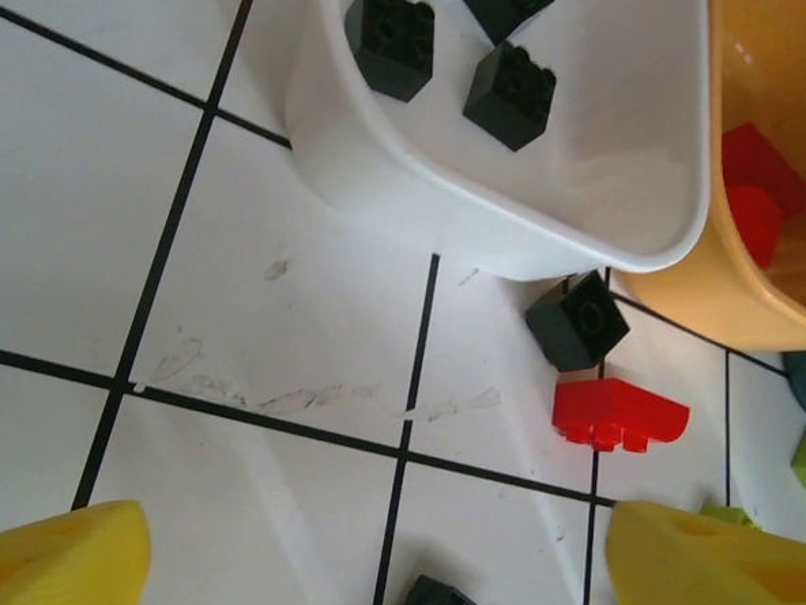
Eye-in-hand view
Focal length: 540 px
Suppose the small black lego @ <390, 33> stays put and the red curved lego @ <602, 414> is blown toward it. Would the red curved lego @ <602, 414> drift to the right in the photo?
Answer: No.
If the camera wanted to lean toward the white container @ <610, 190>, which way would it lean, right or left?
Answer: Right.
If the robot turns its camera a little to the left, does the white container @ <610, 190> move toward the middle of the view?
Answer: No.
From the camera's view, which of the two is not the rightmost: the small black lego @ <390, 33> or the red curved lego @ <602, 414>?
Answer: The small black lego.
